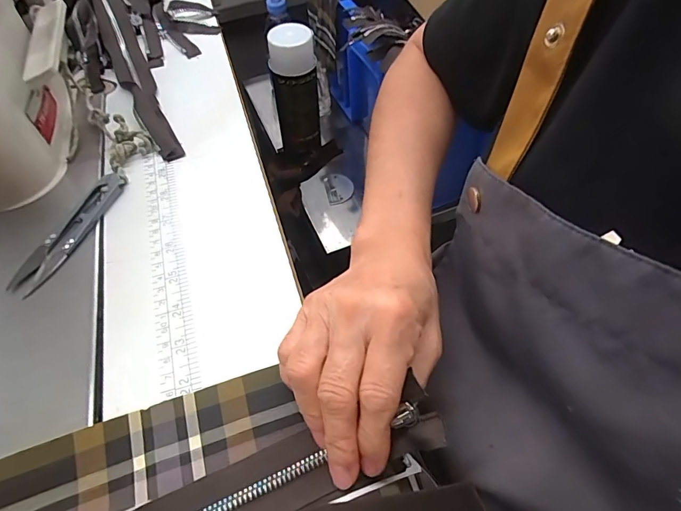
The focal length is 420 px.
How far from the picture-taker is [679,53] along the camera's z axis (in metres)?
0.162

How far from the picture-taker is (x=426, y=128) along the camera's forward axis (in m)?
0.298

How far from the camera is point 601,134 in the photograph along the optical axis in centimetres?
18.2

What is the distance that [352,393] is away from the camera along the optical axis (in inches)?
7.46

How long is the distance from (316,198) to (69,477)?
49.7 cm

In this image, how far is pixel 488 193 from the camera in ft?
0.726

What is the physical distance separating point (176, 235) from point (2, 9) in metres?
0.219

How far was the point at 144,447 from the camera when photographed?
8.46 inches

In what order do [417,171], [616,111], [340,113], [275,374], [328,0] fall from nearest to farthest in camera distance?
[616,111] < [275,374] < [417,171] < [328,0] < [340,113]

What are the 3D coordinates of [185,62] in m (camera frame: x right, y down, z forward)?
(-0.156, -0.195, 0.427)

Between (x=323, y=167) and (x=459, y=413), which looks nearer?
(x=459, y=413)

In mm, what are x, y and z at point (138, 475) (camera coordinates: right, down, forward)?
(-99, 108, 208)

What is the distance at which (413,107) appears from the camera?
31.0 cm

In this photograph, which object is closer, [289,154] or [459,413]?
[459,413]

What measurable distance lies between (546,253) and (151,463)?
0.214m

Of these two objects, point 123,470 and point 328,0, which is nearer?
point 123,470

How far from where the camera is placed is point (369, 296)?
0.200 meters

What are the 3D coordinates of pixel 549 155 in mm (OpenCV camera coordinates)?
(98, -47, 199)

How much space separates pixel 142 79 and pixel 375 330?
0.351 meters

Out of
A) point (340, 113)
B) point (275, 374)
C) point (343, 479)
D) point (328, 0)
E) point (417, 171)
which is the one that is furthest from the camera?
point (340, 113)

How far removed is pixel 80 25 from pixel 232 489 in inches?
18.53

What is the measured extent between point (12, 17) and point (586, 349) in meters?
0.448

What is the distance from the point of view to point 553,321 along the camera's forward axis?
19.4 centimetres
